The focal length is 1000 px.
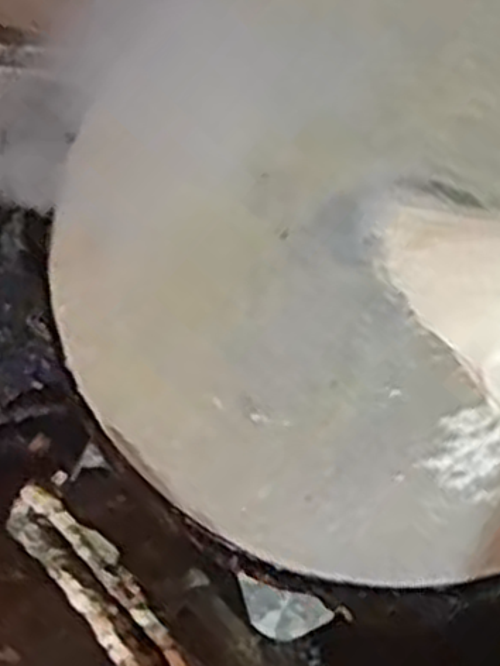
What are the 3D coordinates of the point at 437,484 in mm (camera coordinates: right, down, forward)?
(96, 77, 517)

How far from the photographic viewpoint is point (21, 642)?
137.5 centimetres

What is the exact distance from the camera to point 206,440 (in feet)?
1.730

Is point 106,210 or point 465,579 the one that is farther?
point 106,210

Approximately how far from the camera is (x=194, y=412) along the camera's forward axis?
20.98 inches

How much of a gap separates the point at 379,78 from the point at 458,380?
0.582 feet

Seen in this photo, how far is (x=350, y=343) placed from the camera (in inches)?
21.12

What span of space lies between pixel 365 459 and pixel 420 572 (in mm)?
62

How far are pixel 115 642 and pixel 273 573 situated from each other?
12.8 cm

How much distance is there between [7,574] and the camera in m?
1.399

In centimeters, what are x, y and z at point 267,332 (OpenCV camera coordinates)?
(1.0, -0.1, 54.3)

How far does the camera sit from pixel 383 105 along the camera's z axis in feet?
1.840

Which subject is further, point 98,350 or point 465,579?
point 98,350

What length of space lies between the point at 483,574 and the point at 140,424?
0.193 metres

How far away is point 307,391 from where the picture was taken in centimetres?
53.2

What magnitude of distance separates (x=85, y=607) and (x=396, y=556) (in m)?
0.203

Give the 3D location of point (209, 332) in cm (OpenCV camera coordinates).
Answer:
(-2.2, -0.1, 54.8)

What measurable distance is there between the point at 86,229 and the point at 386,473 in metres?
0.219

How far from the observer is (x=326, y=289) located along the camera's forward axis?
54.4 cm

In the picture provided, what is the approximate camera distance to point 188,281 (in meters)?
0.557
